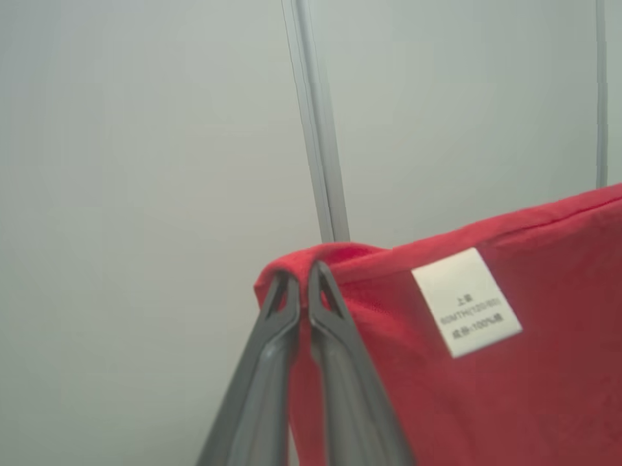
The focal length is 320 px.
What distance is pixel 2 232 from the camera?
1.393 ft

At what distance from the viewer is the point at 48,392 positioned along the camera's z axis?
1.517 feet

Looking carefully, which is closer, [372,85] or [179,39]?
[179,39]

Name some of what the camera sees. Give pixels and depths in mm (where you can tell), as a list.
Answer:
- pale wall (89, 193): 467 mm
- white label (466, 301)

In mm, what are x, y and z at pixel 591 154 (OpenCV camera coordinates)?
(785, -221, 873)

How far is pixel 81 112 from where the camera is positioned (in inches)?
17.77

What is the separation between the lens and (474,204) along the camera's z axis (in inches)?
32.89

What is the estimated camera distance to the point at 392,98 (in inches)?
27.05

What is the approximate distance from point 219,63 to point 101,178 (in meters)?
0.26

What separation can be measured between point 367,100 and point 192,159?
37.1cm

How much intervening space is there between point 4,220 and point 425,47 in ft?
2.73

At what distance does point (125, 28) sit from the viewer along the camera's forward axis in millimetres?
463

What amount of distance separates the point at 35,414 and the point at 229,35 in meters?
0.68

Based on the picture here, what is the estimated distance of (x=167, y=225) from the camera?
522 mm

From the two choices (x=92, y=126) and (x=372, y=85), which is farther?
(x=372, y=85)

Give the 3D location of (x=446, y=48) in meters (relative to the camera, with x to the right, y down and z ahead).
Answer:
(0.308, -0.422, 0.732)

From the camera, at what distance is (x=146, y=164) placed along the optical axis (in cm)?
49.8

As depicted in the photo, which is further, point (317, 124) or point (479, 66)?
point (479, 66)
